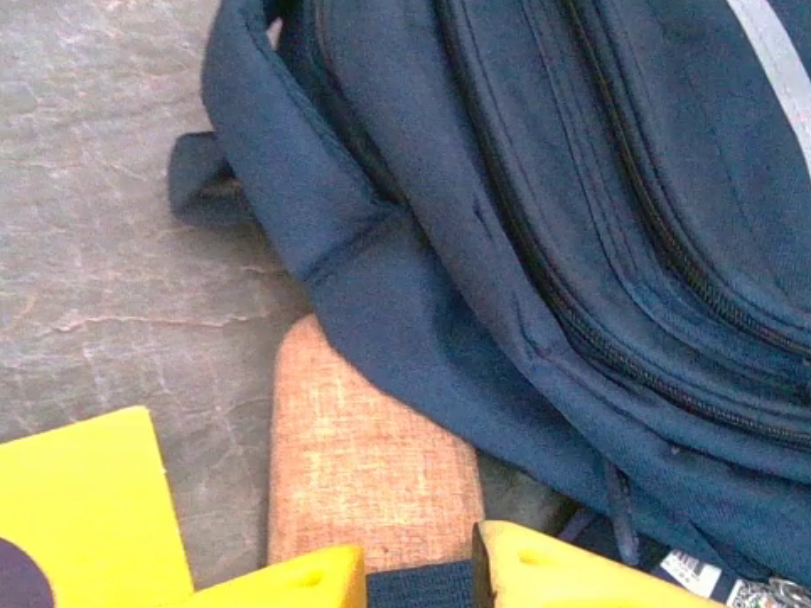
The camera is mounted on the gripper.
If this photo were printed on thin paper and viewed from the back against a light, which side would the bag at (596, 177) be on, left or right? left
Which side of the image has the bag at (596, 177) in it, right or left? right
